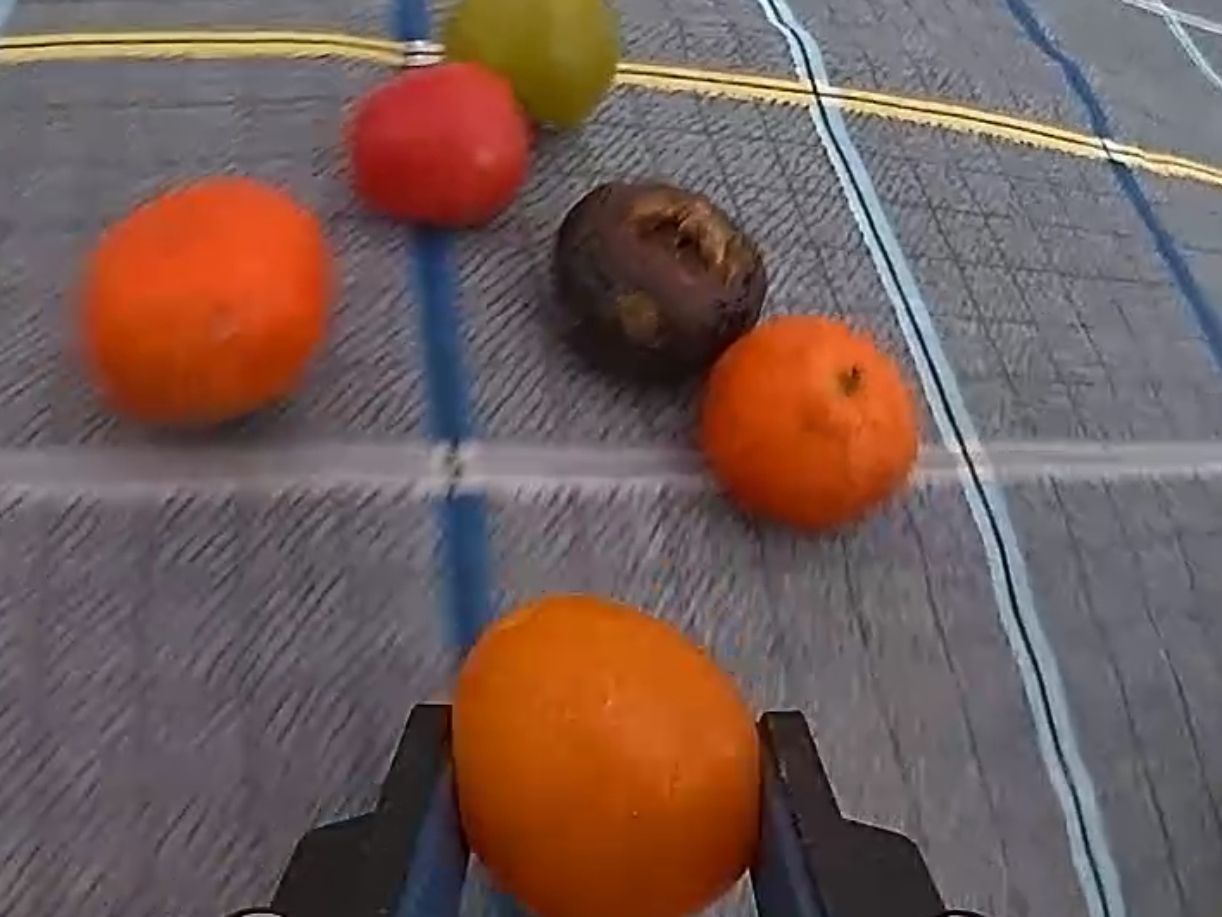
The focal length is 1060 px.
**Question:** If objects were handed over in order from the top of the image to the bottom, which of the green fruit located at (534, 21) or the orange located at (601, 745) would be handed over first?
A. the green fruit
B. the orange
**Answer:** A.

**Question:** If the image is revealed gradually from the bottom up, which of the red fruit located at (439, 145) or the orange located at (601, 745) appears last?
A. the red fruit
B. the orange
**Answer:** A.

